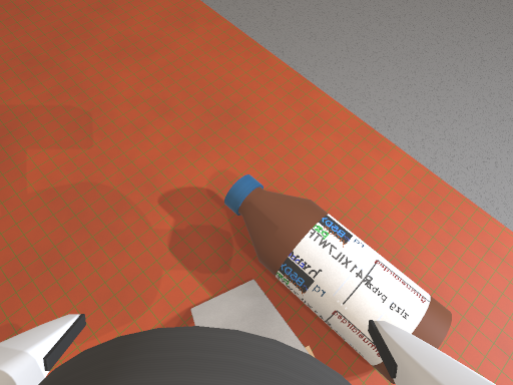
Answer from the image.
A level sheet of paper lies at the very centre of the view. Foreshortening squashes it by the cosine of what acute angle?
~28 degrees.
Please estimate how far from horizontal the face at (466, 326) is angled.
~0 degrees.
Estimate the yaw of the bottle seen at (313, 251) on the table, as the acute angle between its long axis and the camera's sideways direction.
~43 degrees.
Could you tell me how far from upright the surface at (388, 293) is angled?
~87 degrees.
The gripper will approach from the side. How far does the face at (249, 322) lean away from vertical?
~42 degrees.
